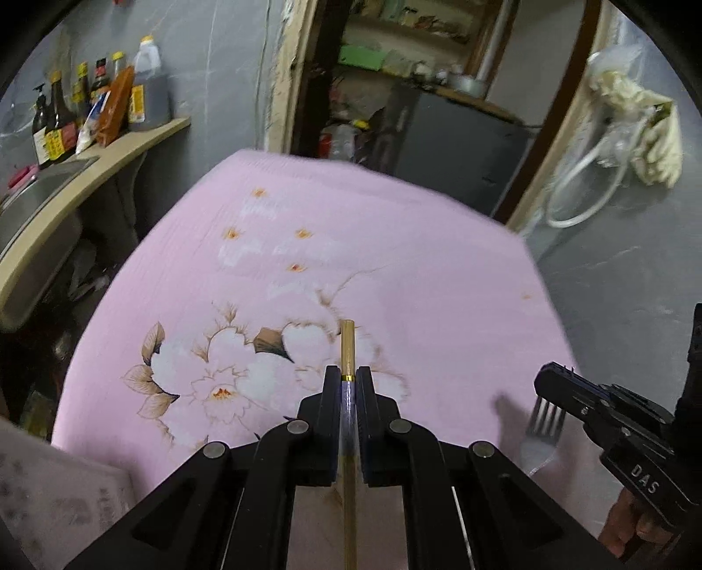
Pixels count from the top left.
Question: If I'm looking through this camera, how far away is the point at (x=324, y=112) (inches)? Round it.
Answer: 45 in, roughly.

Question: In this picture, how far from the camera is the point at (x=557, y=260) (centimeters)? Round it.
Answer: Looks like 62 cm.

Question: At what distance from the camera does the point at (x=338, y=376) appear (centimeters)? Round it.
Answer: Estimated at 12 cm.

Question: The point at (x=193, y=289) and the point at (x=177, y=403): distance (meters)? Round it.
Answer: Around 0.09 m, point to point.

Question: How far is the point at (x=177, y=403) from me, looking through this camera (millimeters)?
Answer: Roughly 140 mm.

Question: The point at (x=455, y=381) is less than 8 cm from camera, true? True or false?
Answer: False.

